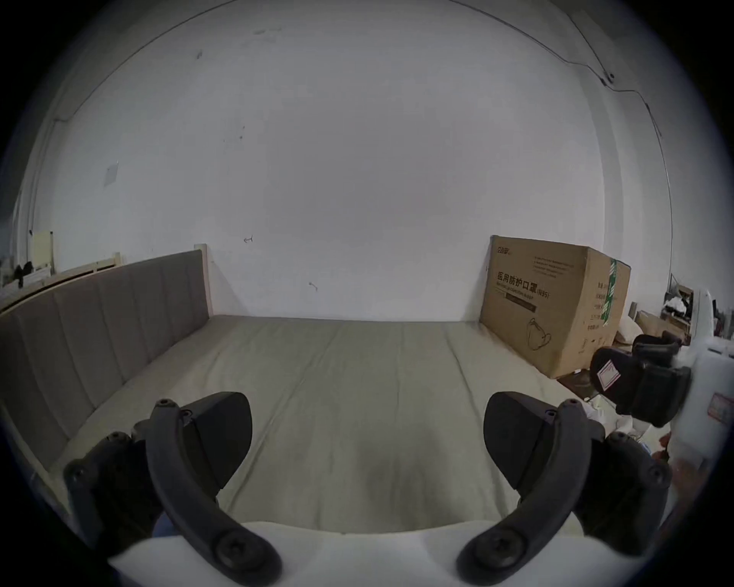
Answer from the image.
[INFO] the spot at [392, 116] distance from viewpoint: 828 mm.
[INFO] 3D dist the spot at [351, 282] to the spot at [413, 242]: 356 mm.
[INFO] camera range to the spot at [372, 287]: 1061 mm.
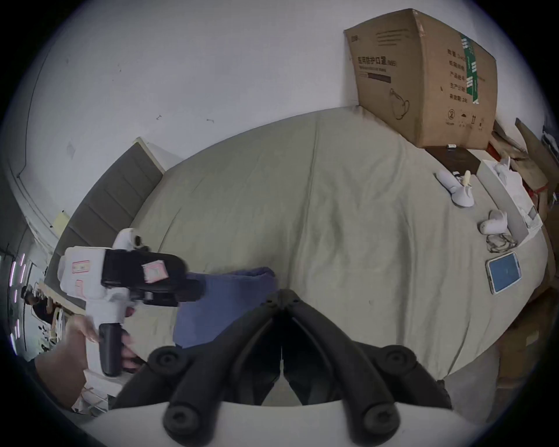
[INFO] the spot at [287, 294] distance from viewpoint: 102 mm.
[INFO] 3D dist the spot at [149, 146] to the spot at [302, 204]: 1322 mm.
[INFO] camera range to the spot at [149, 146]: 932 mm.
